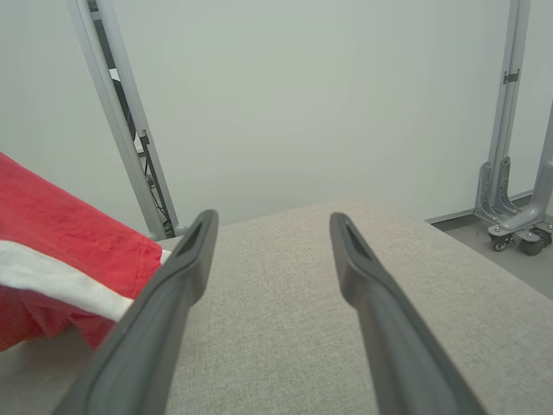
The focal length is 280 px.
1. If you stretched a string from the spot at pixel (17, 389) straight to the spot at pixel (436, 15), how long would it be?
(A) 980 millimeters
(B) 2049 millimeters
(A) 980 millimeters
2. Could you work out the distance between the spot at pixel (441, 299) and the spot at pixel (170, 61)?
(A) 1411 millimeters
(B) 656 millimeters
(B) 656 millimeters
3. Measured from the camera, is the spot at pixel (208, 158) farther than the spot at pixel (317, 297)?
(A) Yes
(B) No
(A) Yes
4. At what distance from the camera does the spot at pixel (396, 154) appear?
(A) 1584 millimeters
(B) 800 millimeters
(B) 800 millimeters
5. Could you work out the distance between the spot at pixel (317, 297) and the spot at pixel (208, 158)?
(A) 248 millimeters
(B) 119 millimeters
(C) 57 millimeters
(D) 519 millimeters
(D) 519 millimeters
6. Depth-wise, the spot at pixel (170, 61) or the spot at pixel (441, 299): which comes first?
(A) the spot at pixel (441, 299)
(B) the spot at pixel (170, 61)
(A) the spot at pixel (441, 299)
7. Depth difference? the spot at pixel (436, 15) vs. the spot at pixel (17, 389).
(A) 973 millimeters
(B) 449 millimeters
(B) 449 millimeters
